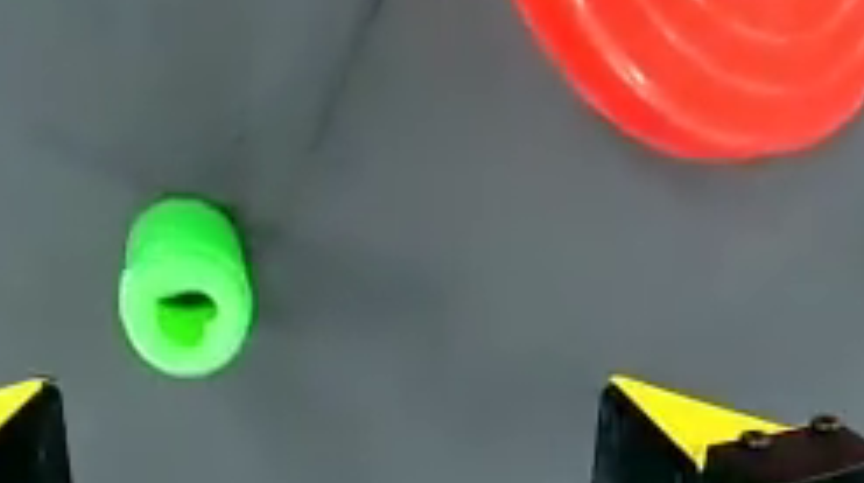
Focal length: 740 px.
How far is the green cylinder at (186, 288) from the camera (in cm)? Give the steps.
Real size ≈ 2.4 cm
Opposite edges: (117, 288), (253, 288)
Size in pixels = 253 − 117 = 136 px
Depth = focal length × real size ÷ size in pixels = 740 × 2.4 ÷ 136 = 13.1 cm
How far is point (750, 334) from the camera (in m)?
0.214
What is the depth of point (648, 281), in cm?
20.4
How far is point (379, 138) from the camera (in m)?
0.187
